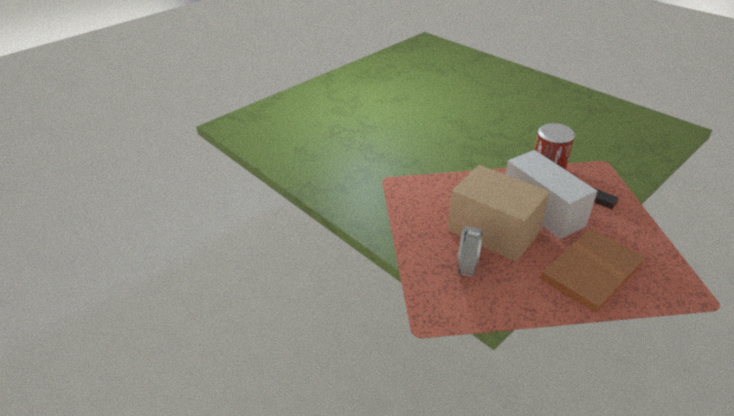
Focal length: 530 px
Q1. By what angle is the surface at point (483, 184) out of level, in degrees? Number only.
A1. 0

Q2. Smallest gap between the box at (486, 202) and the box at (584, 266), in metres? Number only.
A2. 0.054

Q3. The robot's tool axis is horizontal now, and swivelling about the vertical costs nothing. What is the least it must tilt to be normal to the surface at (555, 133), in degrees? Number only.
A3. 90

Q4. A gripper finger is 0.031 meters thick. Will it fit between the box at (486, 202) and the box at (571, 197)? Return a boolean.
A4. False

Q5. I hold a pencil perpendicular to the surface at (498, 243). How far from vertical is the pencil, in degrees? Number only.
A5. 90

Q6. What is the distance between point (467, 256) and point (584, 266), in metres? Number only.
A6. 0.216

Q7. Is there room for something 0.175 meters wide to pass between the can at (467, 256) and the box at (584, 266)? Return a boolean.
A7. False

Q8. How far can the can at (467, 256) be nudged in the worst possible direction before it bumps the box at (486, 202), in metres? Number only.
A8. 0.022

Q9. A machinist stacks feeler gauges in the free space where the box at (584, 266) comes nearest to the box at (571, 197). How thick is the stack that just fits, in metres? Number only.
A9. 0.021

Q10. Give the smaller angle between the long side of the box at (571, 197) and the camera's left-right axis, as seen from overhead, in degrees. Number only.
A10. 60

